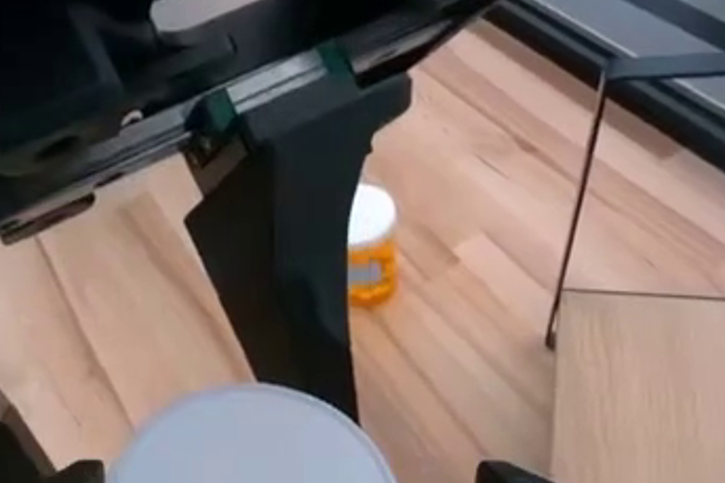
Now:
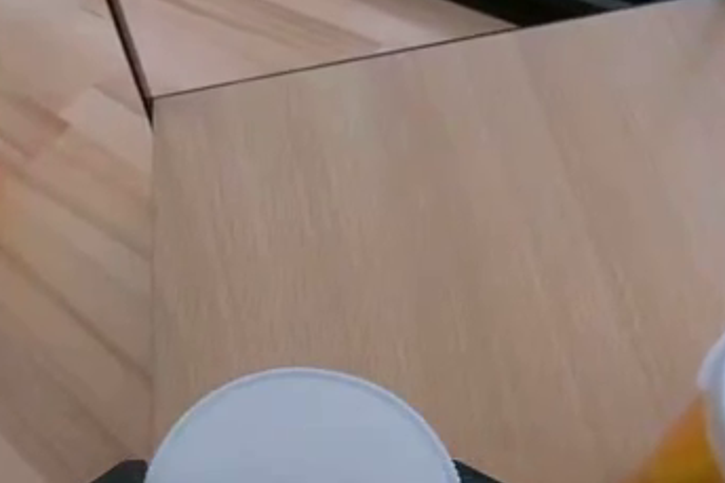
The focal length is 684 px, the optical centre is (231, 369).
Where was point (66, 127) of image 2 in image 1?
[457, 261]
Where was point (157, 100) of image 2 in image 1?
[565, 292]
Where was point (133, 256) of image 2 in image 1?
[503, 383]
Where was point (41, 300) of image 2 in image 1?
[429, 398]
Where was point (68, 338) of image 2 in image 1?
[448, 433]
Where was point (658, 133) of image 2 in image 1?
out of view
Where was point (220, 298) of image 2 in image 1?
[600, 462]
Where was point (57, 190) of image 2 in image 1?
[447, 313]
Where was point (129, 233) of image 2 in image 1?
[502, 363]
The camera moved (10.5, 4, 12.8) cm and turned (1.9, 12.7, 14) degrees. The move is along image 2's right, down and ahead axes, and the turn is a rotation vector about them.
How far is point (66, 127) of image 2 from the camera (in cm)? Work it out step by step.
In image 1: (457, 261)
Lens distortion: small
With the camera's turn undone = (457, 261) rotated by (-1.9, -12.7, -14) degrees = (270, 257)
Shift in x = 270 − 66 = 204 px
Pixels from centre = 270 − 231 = 39 px
Depth = (focal length × move right − pixels from centre × move ahead) / shift = (684 × 10.5 − 39 × 12.8) / 204 = (7182 − 499.2) / 204 = 6682.8 / 204 = 32.8 cm
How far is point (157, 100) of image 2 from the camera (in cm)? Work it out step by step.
In image 1: (565, 292)
Lens distortion: small
With the camera's turn undone = (565, 292) rotated by (-1.9, -12.7, -14) degrees = (370, 265)
Shift in x = 370 − 157 = 213 px
Pixels from centre = 370 − 231 = 139 px
Depth = (focal length × move right − pixels from centre × move ahead) / shift = (684 × 10.5 − 139 × 12.8) / 213 = (7182 − 1779.2) / 213 = 5402.8 / 213 = 25.4 cm
